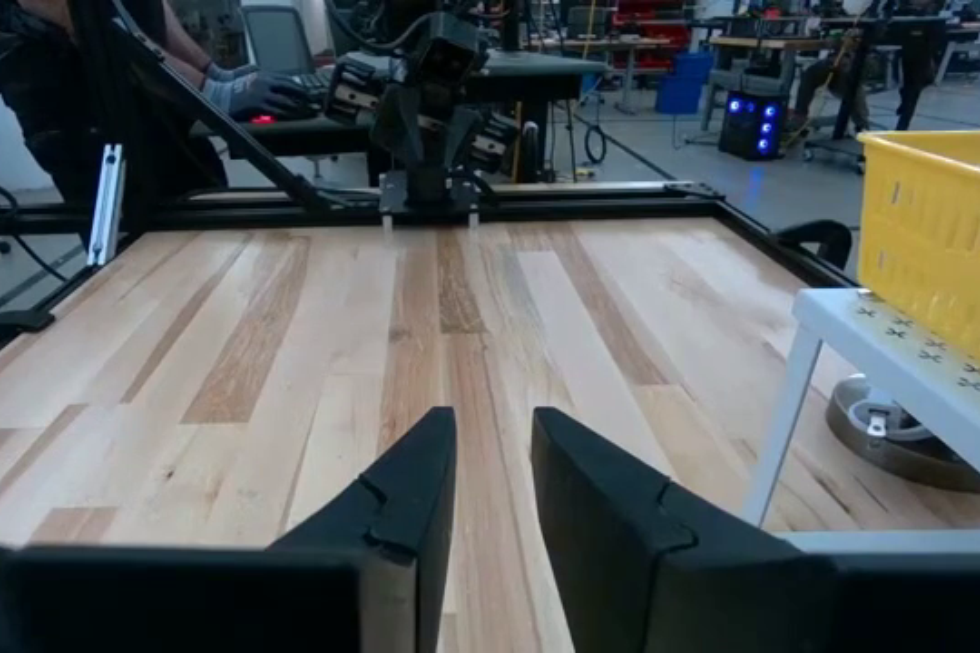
The separation between the fingertips and the yellow bin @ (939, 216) measures 18 cm.
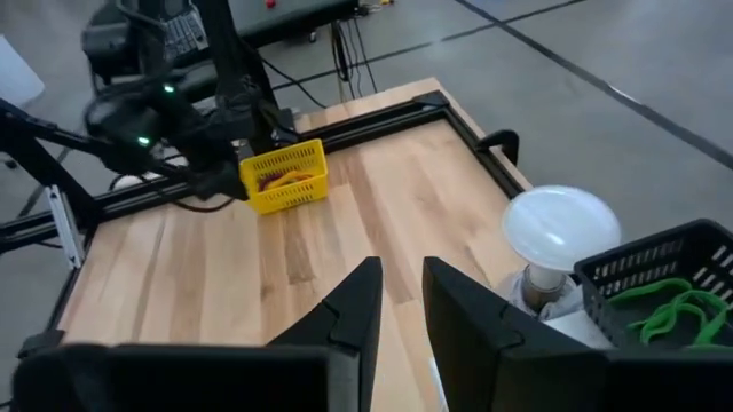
The separation between the fingertips and the black basket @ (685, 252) measures 30 cm.
